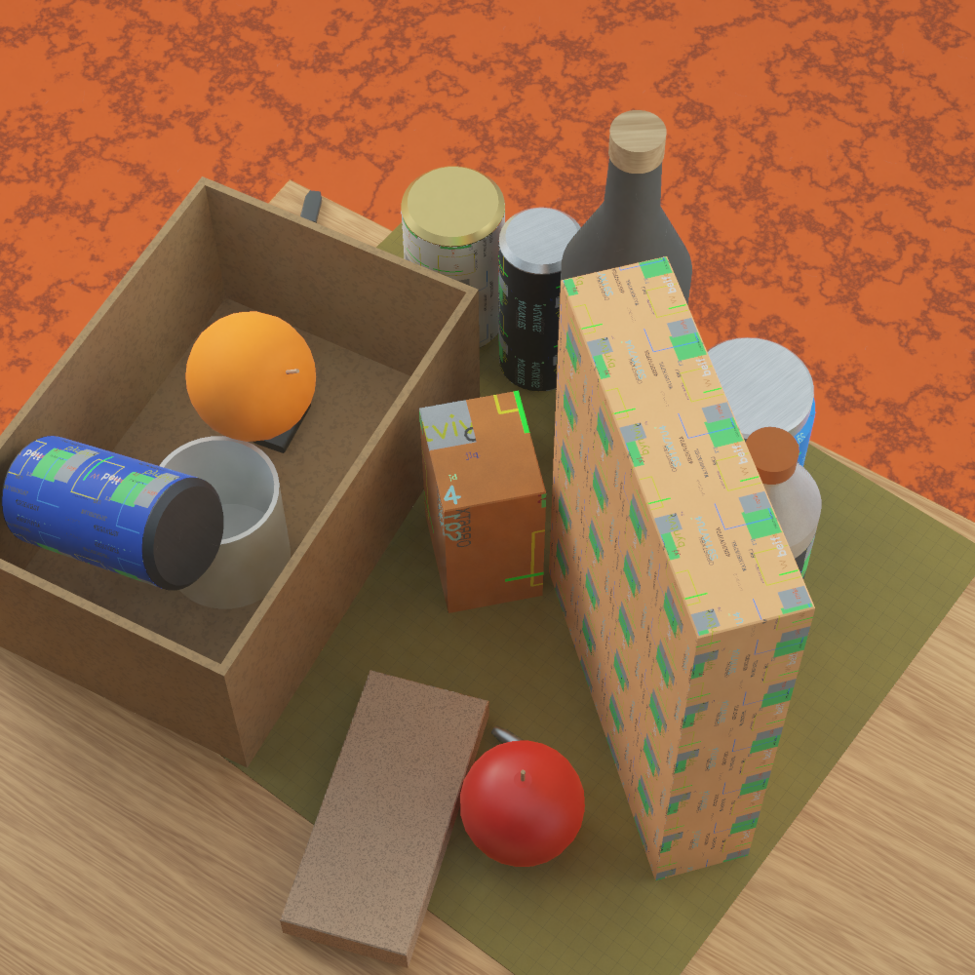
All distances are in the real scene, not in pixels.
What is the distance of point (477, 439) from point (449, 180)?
199 mm

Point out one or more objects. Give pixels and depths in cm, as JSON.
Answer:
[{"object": "box", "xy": [670, 567], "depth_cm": 93.8}]

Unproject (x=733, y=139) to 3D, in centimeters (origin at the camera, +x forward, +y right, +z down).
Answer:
(270.5, 32.9, -46.5)

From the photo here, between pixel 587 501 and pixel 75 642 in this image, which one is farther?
pixel 75 642

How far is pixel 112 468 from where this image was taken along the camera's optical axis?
45.47 inches

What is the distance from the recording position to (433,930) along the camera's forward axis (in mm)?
1154

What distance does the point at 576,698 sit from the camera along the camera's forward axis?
123.0 centimetres

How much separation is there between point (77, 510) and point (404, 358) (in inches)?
11.04

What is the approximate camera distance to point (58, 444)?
1.19 metres

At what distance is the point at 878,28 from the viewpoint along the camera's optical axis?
2.81 meters

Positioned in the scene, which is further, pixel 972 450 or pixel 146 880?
pixel 972 450

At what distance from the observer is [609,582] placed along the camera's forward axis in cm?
108.9

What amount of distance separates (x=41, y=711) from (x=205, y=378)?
22.8 cm

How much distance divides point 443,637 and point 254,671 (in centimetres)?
14.8

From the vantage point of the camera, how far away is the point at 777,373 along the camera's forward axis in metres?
1.21

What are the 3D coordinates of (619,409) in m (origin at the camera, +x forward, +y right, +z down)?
(0.984, 0.064, -0.038)

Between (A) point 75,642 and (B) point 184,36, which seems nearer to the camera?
(A) point 75,642

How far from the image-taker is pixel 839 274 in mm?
2582
